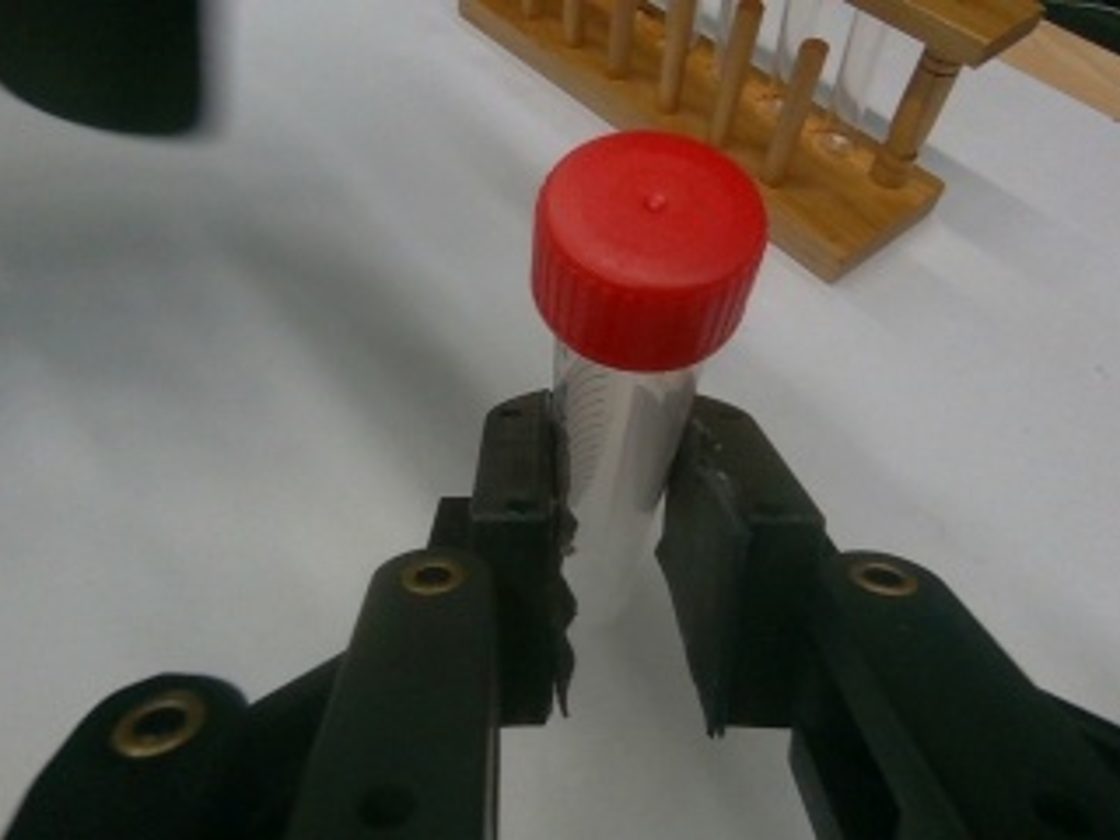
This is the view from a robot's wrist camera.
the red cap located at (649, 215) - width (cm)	1.8
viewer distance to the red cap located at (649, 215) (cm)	5.9
